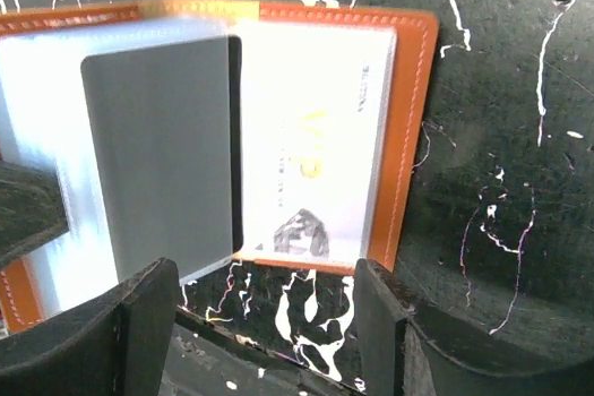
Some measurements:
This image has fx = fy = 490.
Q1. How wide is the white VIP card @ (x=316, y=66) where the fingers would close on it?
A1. The width of the white VIP card @ (x=316, y=66) is 4.8 centimeters.

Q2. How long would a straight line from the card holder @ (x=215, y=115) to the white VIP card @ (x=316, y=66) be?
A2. A string stretched from the card holder @ (x=215, y=115) to the white VIP card @ (x=316, y=66) would measure 3.7 centimeters.

